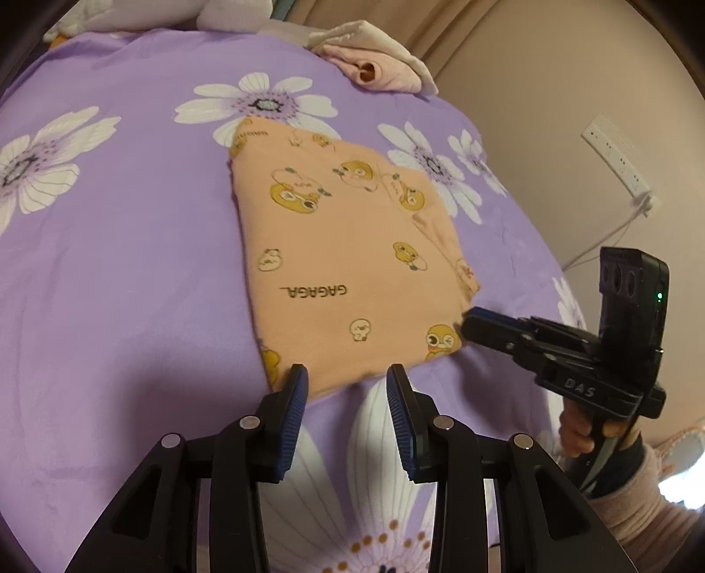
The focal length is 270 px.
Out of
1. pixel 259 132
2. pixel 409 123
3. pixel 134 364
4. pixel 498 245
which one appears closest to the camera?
pixel 134 364

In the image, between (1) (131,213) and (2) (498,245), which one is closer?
(1) (131,213)

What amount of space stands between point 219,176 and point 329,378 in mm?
182

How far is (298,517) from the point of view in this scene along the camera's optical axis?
0.098m

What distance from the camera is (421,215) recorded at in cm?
23.3

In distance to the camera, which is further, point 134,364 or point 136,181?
point 136,181

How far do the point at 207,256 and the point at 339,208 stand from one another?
0.314ft

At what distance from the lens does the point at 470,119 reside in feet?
3.312

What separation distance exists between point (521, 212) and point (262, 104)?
648 mm

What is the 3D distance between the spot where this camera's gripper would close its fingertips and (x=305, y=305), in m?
0.042

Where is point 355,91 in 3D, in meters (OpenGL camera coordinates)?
(0.008, 0.405, -0.406)

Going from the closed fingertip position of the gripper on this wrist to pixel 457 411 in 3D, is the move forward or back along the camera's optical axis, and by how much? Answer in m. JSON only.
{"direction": "forward", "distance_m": 0.043}

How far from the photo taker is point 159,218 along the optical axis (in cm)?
14.4

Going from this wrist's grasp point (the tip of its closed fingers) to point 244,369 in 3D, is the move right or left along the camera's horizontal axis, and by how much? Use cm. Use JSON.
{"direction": "left", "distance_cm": 5.3}

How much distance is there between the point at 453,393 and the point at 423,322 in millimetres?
60

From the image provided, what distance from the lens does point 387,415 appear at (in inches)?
5.87

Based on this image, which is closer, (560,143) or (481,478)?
(481,478)

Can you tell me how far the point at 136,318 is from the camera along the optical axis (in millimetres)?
110

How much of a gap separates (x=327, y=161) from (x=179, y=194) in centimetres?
13.2

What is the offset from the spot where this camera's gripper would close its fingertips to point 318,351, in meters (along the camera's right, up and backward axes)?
(-0.016, 0.011, -0.004)

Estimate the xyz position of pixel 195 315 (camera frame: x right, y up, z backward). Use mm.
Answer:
(-83, -7, -128)

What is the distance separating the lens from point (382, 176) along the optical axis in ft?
0.808

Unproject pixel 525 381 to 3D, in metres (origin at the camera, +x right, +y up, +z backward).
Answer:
(0.183, -0.082, -0.235)

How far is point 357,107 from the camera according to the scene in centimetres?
38.8

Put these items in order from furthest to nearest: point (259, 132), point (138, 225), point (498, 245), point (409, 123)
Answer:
point (409, 123) > point (498, 245) > point (259, 132) > point (138, 225)

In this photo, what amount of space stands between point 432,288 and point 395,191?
11.5 cm

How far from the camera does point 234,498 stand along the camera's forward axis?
0.156 ft
